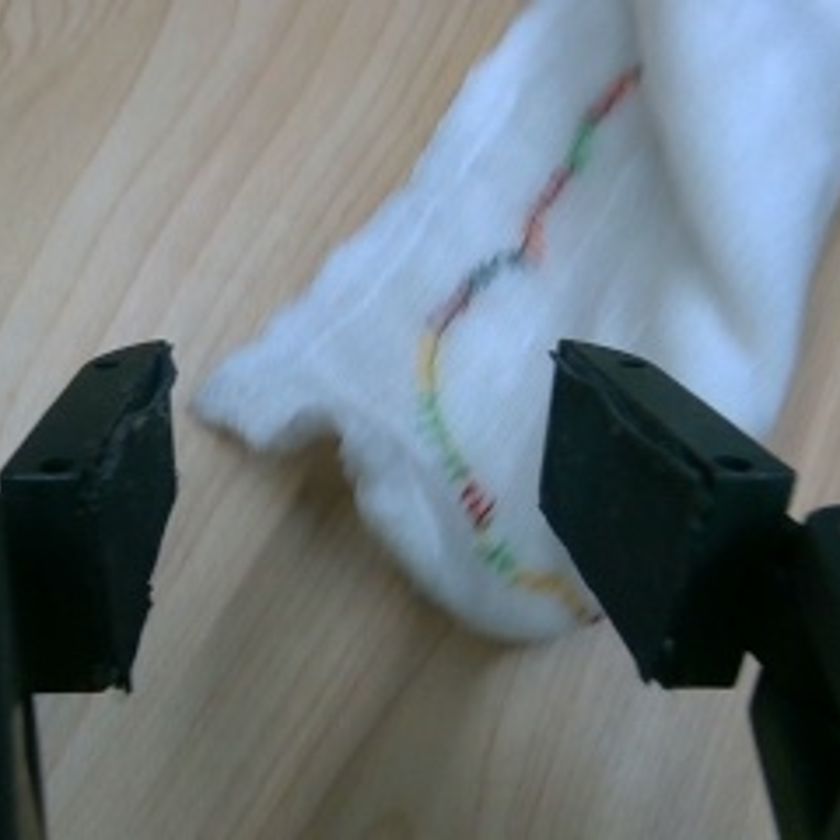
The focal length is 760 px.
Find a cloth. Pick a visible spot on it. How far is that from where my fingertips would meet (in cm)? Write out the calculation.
Where the fingertips would meet: at (379, 434), depth ~ 11.2 cm
Cloth: at (607, 215), depth ~ 14.3 cm
Ahead = object depth - fingertip depth = 14.3 - 11.2 = 3.1 cm
Right of the fingertips ~ 4.6 cm
Down from the fingertips ~ -4.1 cm
Distance = sqrt(ahead**2 + right**2 + down**2) = sqrt(3.1**2 + 4.6**2 + (-4.1)**2) = 6.9 cm
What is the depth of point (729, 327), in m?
0.127
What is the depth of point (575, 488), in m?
0.095
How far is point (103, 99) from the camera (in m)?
0.170
